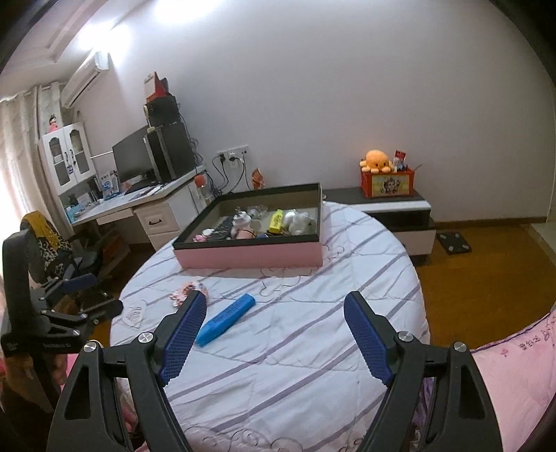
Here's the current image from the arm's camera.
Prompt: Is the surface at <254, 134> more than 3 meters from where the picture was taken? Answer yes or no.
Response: no

